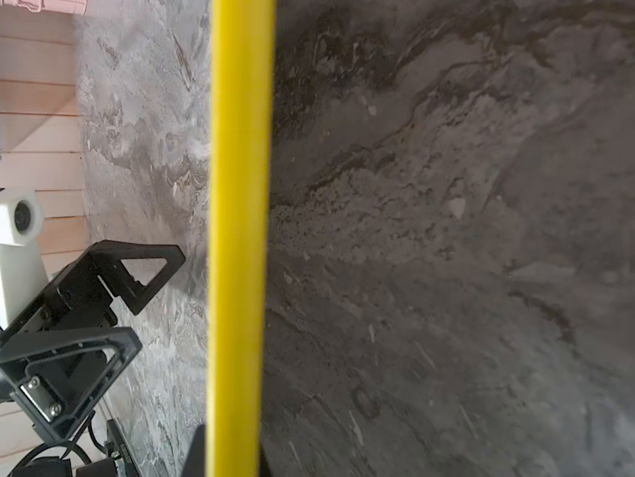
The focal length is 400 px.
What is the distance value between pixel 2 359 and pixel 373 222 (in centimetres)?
21.1

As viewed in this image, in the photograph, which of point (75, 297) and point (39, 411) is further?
point (75, 297)

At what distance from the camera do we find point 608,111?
111mm

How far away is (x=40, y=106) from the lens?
2.079ft

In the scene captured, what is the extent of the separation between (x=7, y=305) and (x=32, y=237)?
0.044m

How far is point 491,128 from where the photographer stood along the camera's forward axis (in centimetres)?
13.1

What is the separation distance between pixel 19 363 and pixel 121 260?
4.19 inches

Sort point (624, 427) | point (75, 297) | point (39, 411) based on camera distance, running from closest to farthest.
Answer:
point (624, 427), point (39, 411), point (75, 297)

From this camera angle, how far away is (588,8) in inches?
4.38

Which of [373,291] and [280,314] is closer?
[373,291]

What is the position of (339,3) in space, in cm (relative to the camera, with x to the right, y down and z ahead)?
(0.8, -9.0, 16.7)

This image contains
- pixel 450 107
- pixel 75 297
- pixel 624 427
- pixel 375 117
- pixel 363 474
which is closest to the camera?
pixel 624 427

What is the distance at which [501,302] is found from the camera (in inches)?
5.33

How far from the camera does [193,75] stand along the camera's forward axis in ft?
0.912

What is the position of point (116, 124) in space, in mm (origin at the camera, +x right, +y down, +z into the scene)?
(-248, -133, 453)

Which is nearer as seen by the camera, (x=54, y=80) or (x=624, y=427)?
(x=624, y=427)

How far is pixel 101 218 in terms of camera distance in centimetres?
57.2

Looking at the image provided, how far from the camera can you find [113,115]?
1.519ft

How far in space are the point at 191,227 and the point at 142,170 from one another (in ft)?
0.428

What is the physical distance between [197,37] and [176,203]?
125 millimetres

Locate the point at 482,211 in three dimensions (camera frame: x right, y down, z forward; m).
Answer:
(0.048, -0.008, 0.136)

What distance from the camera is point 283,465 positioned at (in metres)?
0.236

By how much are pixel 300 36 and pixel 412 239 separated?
0.334 ft
